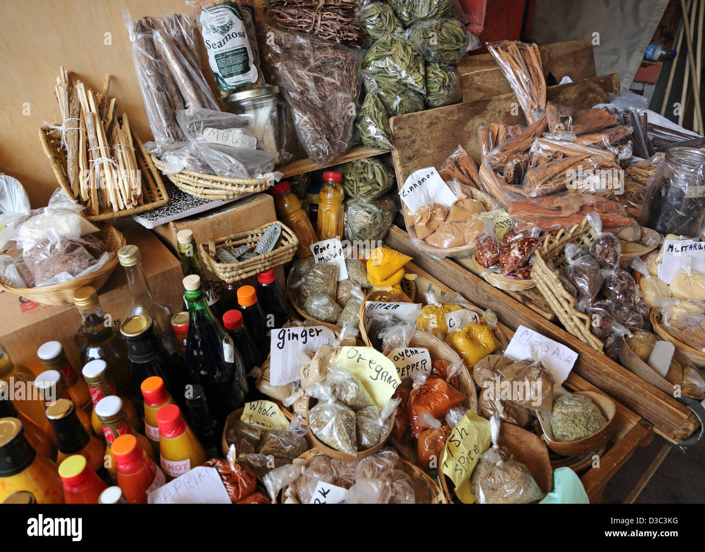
### What's the range from the camera to the tied bundle of sticks at (98, 147)? I need it in cm. A rough figure will do. Return JSON.
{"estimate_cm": 86}

### Do you know how wide the wooden bowl at (521, 454) is? I need it in cm. A rough figure will do. Return JSON.
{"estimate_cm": 17}

### I'd like to know the width of the tied bundle of sticks at (98, 147). I need it in cm. A rough figure will do. Return JSON.
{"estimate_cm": 12}

### How far does the camera sit from the woven basket at (412, 471)? I need it in cm. A rough figure will do. Return JSON.
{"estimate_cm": 69}

### What's the distance from my viewpoint to the bottle with white cap at (211, 356)? I need it in cm. A rough figure will do. Return JSON.
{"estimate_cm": 77}

### Can u tell how long the tied bundle of sticks at (98, 147) is
I need it in cm. A rough figure will do. Return JSON.
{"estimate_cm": 28}

### I'm curious how long the woven basket at (412, 471) is. I need it in cm. A rough figure will do. Return JSON.
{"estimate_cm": 22}

### Give me the width of the bottle with white cap at (211, 356), please. I need it in cm. A rough figure will do. Return JSON.
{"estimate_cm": 9}

